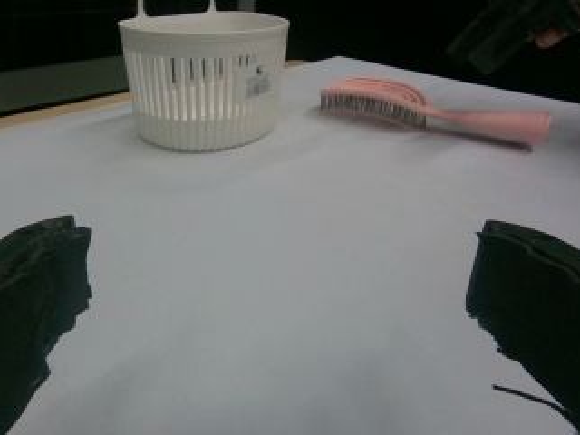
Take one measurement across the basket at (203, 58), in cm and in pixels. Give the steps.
True size ≈ 13.5 cm
Opposite edges: (129, 76), (280, 76)
Size in the image = 280 - 129 = 151 px
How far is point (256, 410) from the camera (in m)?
0.157
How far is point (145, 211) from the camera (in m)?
0.278
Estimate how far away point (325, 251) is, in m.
0.245
